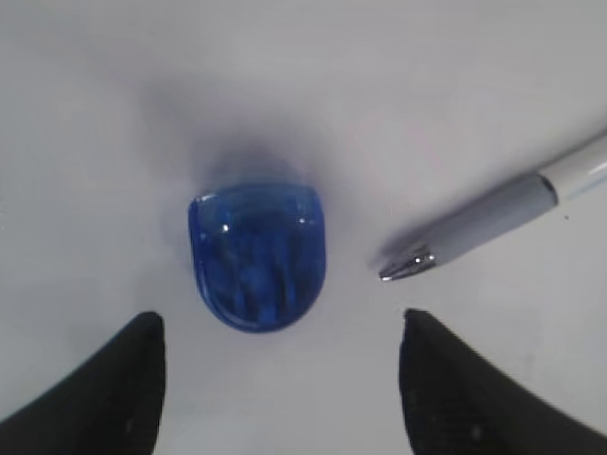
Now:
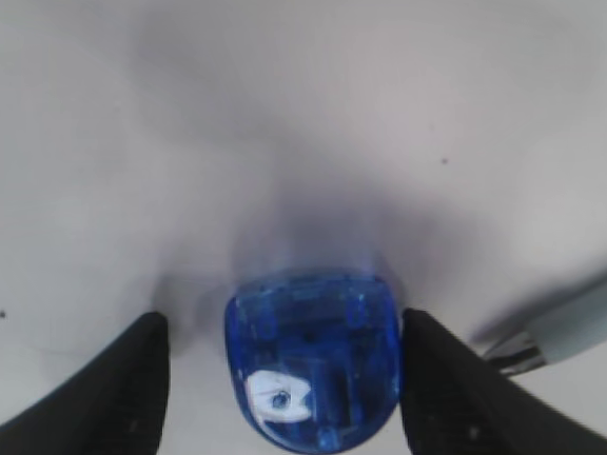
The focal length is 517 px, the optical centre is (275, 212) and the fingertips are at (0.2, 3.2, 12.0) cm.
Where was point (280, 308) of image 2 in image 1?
[233, 204]
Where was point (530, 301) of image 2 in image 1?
[424, 220]
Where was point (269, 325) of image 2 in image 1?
[224, 217]
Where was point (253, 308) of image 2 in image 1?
[211, 204]
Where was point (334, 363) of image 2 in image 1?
[274, 251]
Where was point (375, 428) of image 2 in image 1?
[305, 307]
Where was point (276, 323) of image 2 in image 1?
[229, 216]
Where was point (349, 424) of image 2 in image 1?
[284, 303]
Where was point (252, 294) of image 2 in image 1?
[210, 196]
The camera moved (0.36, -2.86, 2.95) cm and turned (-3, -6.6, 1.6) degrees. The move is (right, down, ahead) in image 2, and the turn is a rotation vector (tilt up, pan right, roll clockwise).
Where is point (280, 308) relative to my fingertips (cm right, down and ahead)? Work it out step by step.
Match in image 1: (233, 204)
Lens distortion: small
Corrected for the turn = (233, 204) rotated by (3, 6.6, -1.6) degrees = (292, 177)
Shift in y = 177 - 308 = -131 px
Pixels from centre = 177 - 212 = -35 px
Depth = (focal length × move down - pixels from centre × move ahead) / shift = (517 × (-2.86) - (-35) × 2.95) / (-131) = (-1478.62 - (-103.25)) / (-131) = -1375.37 / (-131) = 10.5 cm
Right of the camera = (x - centre x) × depth / focal length = (280 - 275) × 10.5 / 517 = 0.1 cm
Down from the camera = (y - centre y) × depth / focal length = (308 - 212) × 10.5 / 517 = 1.9 cm
Offset = (right, down, depth) - fingertips = (0.1, 1.9, 10.5) - (0.2, 3.2, 12.0) = (-0.1, -1.3, -1.5) cm
Would the fingertips close on that exact spot? maybe
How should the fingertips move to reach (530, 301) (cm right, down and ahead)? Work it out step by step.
Match in image 1: (424, 220)
Lens distortion: small
Corrected for the turn = (424, 220) rotated by (3, 6.6, -1.6) degrees = (491, 187)
Shift in y = 187 - 301 = -114 px
Pixels from centre = 187 - 212 = -25 px
Depth = (focal length × move down - pixels from centre × move ahead) / shift = (517 × (-2.86) - (-25) × 2.95) / (-114) = (-1478.62 - (-73.75)) / (-114) = -1404.87 / (-114) = 12.3 cm
Right of the camera = (x - centre x) × depth / focal length = (530 - 275) × 12.3 / 517 = 6.1 cm
Down from the camera = (y - centre y) × depth / focal length = (301 - 212) × 12.3 / 517 = 2.1 cm
Offset = (right, down, depth) - fingertips = (6.1, 2.1, 12.3) - (0.2, 3.2, 12.0) = (5.9, -1.1, 0.3) cm
Would the fingertips close on that exact spot? no
